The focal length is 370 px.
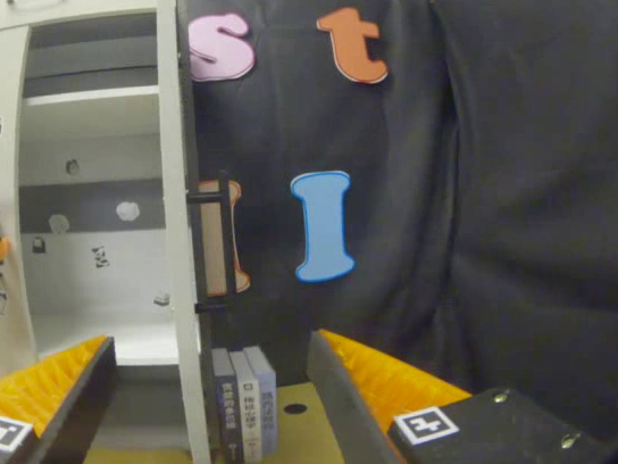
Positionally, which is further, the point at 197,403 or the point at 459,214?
the point at 459,214

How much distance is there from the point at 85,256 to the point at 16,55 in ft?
1.67

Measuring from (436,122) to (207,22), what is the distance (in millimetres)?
709

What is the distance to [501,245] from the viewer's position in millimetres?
890

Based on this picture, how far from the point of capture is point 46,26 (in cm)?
38.6

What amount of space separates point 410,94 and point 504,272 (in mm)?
612

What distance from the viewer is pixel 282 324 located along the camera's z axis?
3.064ft

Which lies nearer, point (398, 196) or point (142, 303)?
point (142, 303)

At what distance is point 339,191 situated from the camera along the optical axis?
92.7 cm

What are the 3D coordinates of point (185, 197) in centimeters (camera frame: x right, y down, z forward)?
(-8.3, -2.6, 23.7)

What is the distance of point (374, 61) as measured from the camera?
927mm

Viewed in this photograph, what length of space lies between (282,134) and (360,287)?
496mm

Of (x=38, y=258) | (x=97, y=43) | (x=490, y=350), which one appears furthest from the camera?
(x=490, y=350)

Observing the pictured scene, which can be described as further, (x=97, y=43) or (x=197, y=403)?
(x=97, y=43)

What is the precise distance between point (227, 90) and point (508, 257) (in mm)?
880

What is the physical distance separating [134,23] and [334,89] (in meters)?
0.57

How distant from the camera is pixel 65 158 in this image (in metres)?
0.66

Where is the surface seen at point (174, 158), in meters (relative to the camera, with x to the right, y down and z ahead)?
(-0.091, -0.056, 0.231)

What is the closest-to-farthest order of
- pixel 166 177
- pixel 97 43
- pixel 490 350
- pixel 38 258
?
pixel 166 177, pixel 97 43, pixel 38 258, pixel 490 350

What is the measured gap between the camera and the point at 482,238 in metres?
0.95

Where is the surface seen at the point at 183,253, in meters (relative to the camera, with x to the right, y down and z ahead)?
(-0.083, 0.017, 0.235)

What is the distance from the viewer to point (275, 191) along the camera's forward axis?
877mm

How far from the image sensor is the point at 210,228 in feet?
2.71
